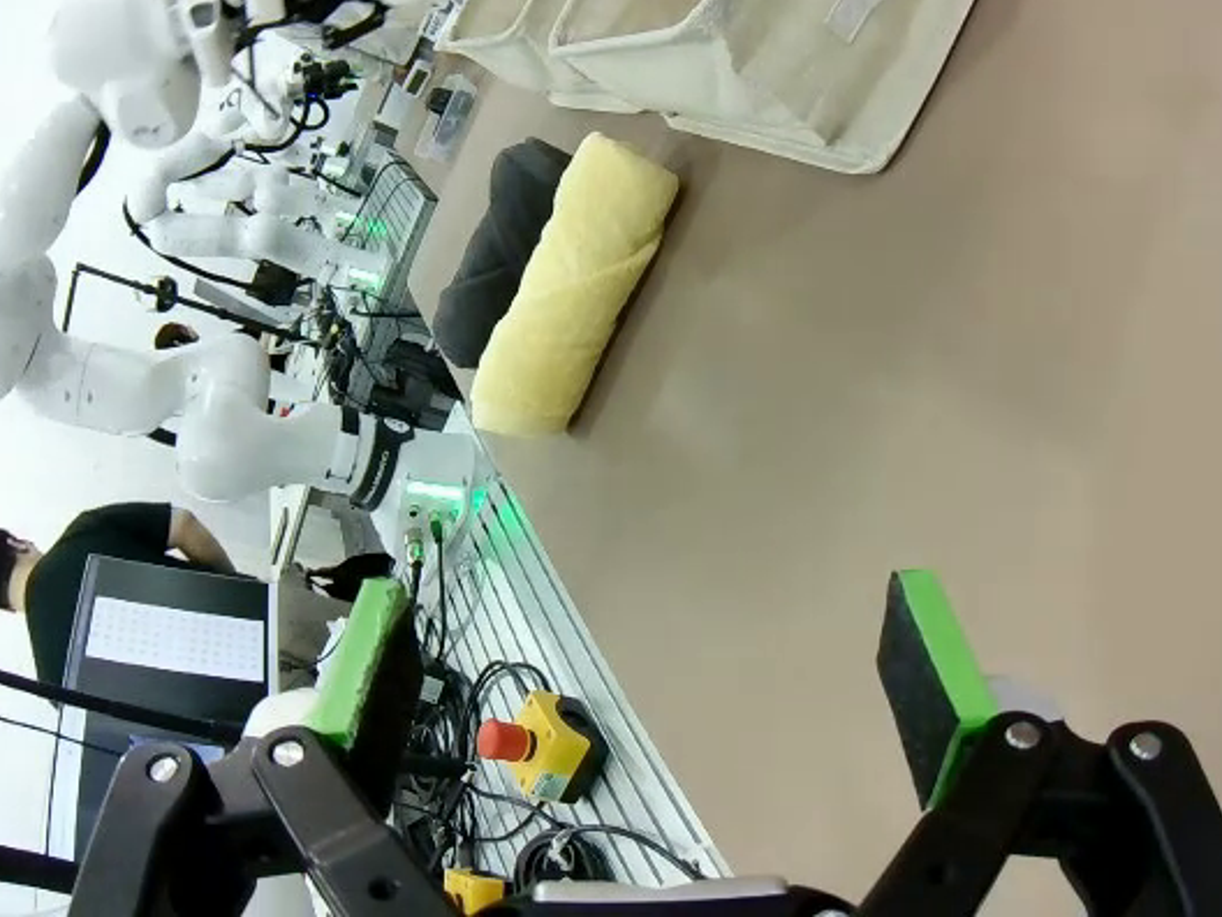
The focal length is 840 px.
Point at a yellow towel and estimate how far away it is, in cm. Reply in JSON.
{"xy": [600, 239], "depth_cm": 55.3}
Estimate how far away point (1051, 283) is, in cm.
31.5
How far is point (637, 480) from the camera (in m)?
0.520
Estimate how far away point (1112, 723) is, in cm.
23.7
